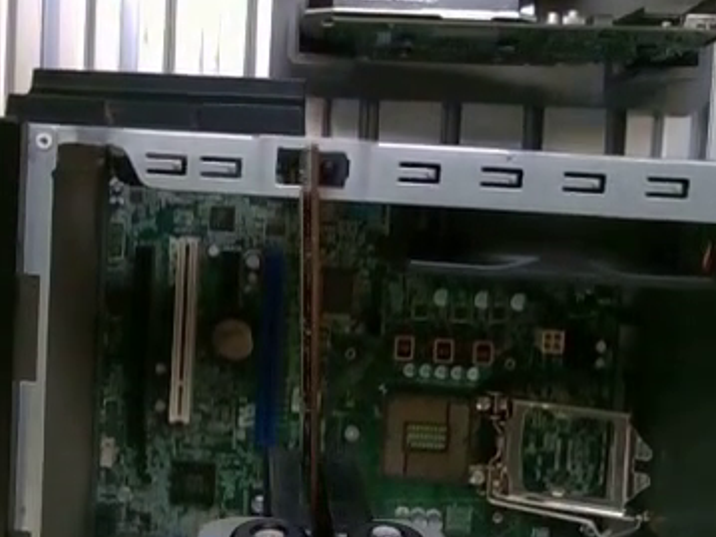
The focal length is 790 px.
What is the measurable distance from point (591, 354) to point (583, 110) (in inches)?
4.56

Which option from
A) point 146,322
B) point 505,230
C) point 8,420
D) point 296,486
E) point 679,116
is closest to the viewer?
point 296,486

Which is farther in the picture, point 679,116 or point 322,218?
point 679,116

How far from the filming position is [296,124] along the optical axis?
228 mm

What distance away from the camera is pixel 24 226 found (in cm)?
21.3

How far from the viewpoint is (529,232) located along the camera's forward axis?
0.24 meters

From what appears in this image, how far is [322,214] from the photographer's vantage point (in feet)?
1.22

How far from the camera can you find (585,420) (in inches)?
15.34

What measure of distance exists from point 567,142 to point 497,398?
0.13 meters

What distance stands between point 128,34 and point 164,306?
13.3 centimetres

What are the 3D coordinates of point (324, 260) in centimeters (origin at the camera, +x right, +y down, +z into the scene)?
(-1.7, -0.4, 37.3)

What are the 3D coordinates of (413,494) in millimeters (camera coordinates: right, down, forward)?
(25, 107, 388)

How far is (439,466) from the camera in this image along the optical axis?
38.6 cm

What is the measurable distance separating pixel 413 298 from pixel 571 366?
0.263 ft

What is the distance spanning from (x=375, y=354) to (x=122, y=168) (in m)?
0.18

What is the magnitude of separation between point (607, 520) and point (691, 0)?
9.54 inches

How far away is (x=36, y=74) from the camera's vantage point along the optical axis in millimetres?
240

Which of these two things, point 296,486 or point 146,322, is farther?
point 146,322

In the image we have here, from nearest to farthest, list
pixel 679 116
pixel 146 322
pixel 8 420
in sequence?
1. pixel 8 420
2. pixel 146 322
3. pixel 679 116

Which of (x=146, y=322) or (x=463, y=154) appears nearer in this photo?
(x=463, y=154)

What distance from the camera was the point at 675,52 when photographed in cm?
33.4

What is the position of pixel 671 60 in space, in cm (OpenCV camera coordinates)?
(13.1, -8.8, 34.7)

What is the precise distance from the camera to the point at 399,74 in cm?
37.8
